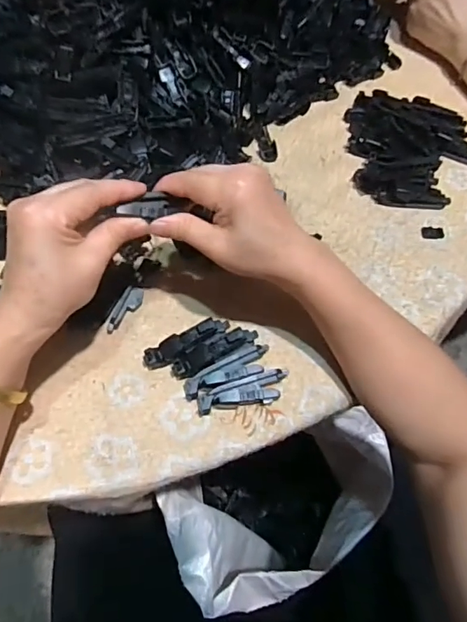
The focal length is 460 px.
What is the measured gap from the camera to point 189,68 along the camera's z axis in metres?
0.482

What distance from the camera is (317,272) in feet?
1.081

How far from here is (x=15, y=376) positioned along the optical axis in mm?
311

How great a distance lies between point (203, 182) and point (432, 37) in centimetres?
39.3

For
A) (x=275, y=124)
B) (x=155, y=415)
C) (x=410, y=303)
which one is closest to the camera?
(x=155, y=415)

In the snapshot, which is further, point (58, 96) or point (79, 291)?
point (58, 96)

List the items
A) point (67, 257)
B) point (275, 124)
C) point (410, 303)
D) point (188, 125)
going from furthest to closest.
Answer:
1. point (275, 124)
2. point (188, 125)
3. point (410, 303)
4. point (67, 257)

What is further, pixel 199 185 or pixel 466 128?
pixel 466 128

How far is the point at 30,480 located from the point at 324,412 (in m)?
0.232

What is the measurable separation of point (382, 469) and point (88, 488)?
0.372m

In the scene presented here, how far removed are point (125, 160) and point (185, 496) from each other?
13.87 inches

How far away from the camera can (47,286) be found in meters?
0.288

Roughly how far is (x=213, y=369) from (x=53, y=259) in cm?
15.2

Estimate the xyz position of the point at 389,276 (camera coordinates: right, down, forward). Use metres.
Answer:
(0.145, -0.032, 0.429)

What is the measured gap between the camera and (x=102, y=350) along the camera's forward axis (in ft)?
1.300

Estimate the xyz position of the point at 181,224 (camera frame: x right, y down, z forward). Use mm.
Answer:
(-37, -62, 332)

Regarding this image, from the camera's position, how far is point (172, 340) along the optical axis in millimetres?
386

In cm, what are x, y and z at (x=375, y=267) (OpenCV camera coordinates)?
(13.3, -4.1, 43.5)

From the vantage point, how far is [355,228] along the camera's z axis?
17.75 inches

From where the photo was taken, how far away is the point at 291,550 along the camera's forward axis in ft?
2.658

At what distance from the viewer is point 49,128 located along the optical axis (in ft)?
1.381

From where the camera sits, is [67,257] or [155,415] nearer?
[67,257]

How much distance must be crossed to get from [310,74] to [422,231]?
217 millimetres
